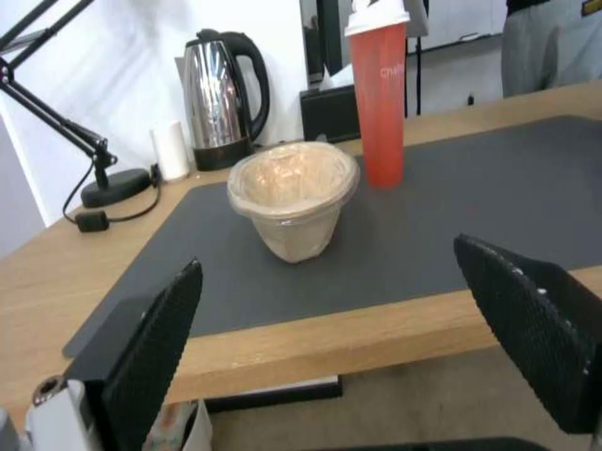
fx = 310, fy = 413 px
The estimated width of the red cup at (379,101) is 66 mm.
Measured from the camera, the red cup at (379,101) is 431 mm away.
